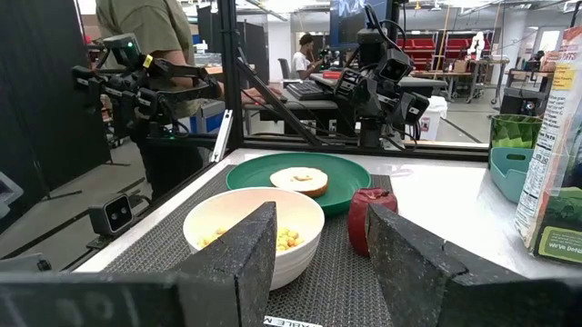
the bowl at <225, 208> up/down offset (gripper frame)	Down by 13.3cm.
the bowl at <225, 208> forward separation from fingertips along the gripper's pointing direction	24.7cm.
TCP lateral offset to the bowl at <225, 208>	Left by 10.4cm.
